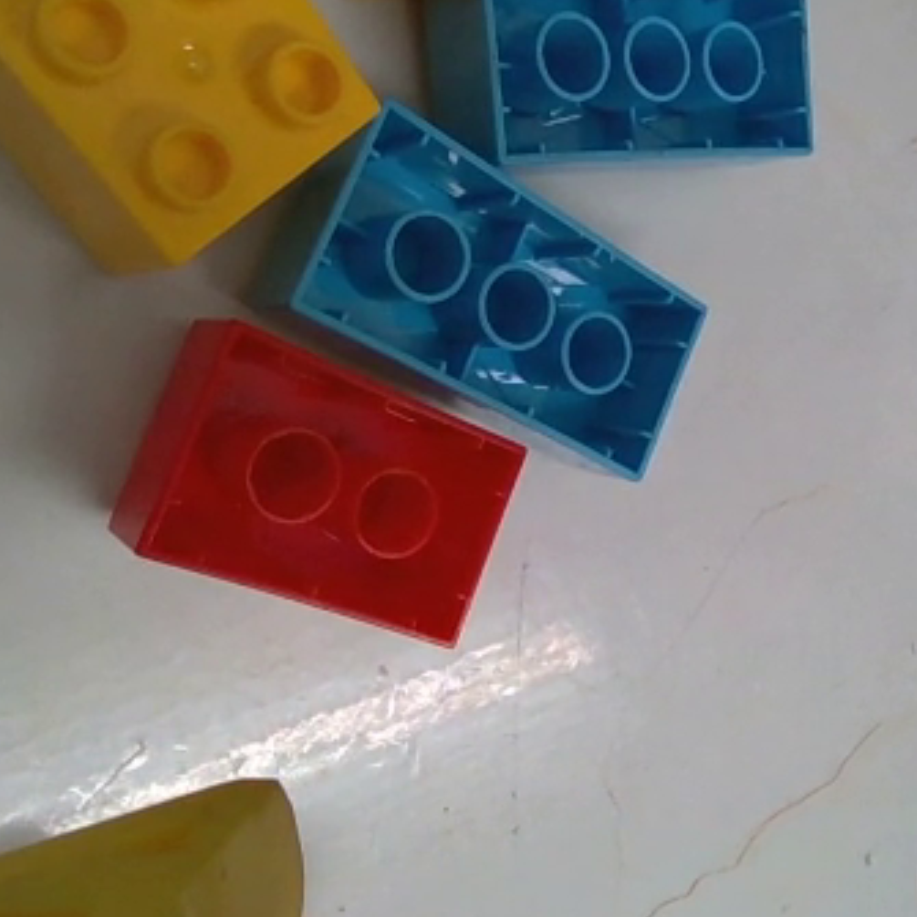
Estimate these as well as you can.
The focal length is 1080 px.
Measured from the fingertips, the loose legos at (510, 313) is 9 centimetres away.
